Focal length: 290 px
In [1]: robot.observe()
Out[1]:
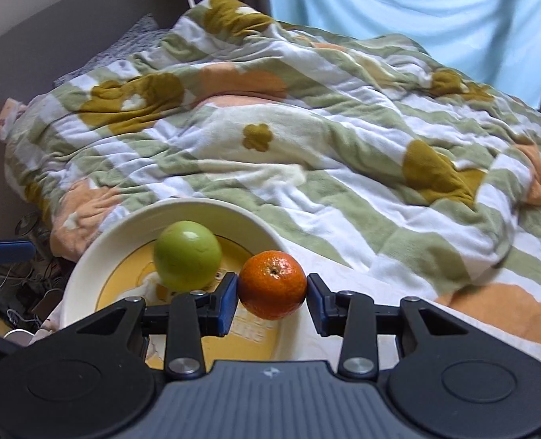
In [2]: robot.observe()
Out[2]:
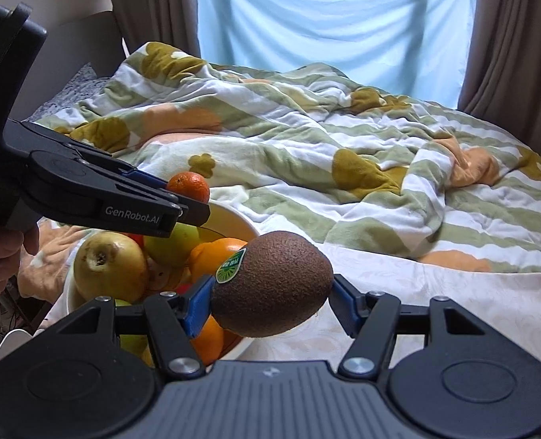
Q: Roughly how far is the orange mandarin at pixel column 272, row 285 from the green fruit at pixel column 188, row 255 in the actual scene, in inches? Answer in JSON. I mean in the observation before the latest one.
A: {"answer_in": 3.8}
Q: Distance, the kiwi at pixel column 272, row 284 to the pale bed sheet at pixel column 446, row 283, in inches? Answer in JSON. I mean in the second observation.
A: {"answer_in": 9.2}
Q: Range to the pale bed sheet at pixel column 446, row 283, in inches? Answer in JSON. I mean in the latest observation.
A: {"answer_in": 10.3}
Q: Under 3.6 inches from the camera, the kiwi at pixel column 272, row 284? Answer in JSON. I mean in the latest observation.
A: {"answer": false}
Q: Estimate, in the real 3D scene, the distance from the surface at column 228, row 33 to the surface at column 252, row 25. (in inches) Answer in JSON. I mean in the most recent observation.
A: {"answer_in": 5.4}
